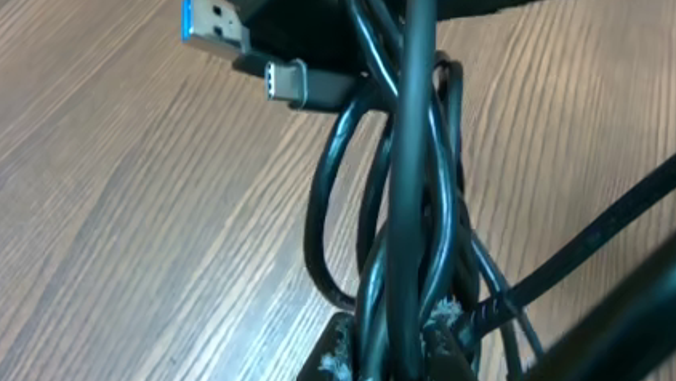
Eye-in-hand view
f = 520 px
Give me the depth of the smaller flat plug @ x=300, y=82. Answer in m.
0.131 metres

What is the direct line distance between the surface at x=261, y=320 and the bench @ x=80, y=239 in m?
0.173 metres

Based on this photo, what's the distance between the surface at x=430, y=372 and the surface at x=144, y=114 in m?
0.494 metres

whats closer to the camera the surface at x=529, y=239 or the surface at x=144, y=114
the surface at x=529, y=239

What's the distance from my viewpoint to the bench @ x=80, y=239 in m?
0.458 metres

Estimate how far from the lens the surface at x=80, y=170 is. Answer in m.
0.492 metres

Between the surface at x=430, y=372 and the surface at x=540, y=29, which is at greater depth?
the surface at x=540, y=29

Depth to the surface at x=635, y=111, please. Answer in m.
0.463 metres

